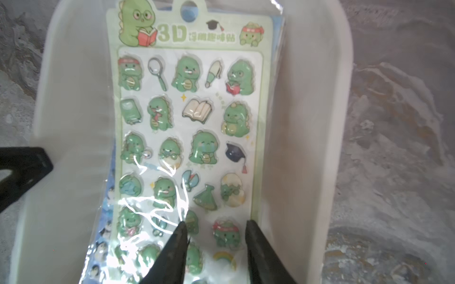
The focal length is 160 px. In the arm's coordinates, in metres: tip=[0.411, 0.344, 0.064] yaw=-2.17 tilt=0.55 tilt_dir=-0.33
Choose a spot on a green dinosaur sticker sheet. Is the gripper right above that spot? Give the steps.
Green dinosaur sticker sheet: pixel (192, 71)
Where the gripper would land: (223, 223)
Error right in the picture: about -0.016 m
Error up in the picture: about 0.087 m
Picture right, in the arm's axes = (cos(yaw), sin(yaw)) = (cos(-2.17), sin(-2.17)) = (-0.564, -0.826)
Picture up, in the arm's axes = (-sin(yaw), cos(yaw)) = (0.826, -0.564)
Move = error right * picture right + error up * picture up = -0.016 * (-0.564, -0.826) + 0.087 * (0.826, -0.564) = (0.081, -0.036) m
Target = tip + move = (0.411, 0.344) + (0.081, -0.036) = (0.492, 0.308) m
Distance to move = sqrt(0.081^2 + (-0.036)^2) = 0.089 m
Lined up (within 0.02 m)? 0.089 >= 0.02, so no
